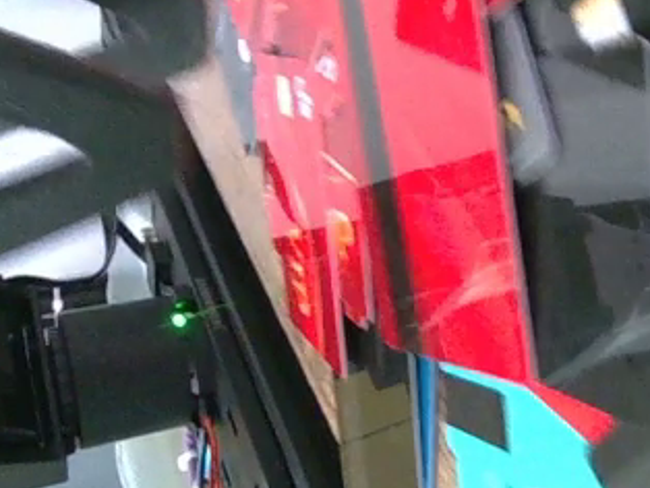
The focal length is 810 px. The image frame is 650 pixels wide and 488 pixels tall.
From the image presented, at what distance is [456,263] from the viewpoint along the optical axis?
0.496 ft

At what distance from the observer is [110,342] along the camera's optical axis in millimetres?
358

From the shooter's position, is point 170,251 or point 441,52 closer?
point 441,52

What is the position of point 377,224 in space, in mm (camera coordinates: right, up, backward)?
(12, 4, -180)

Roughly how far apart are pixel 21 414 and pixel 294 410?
0.347 ft

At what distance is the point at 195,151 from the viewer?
1.249ft

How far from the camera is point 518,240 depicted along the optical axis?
0.134 metres

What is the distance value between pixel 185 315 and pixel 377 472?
167 mm

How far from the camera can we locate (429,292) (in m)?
0.164

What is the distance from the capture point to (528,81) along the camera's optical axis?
0.410ft

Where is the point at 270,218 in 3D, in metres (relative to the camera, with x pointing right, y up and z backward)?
(-0.018, 0.009, -0.284)

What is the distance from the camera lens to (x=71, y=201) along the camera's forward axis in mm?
123

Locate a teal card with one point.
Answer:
[518, 482]

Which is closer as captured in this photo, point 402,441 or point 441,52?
point 441,52

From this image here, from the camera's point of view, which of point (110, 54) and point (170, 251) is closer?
point (110, 54)

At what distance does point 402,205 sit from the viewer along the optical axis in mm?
167

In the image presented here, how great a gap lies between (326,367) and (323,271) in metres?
0.047

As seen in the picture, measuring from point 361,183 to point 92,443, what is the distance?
23.0 centimetres
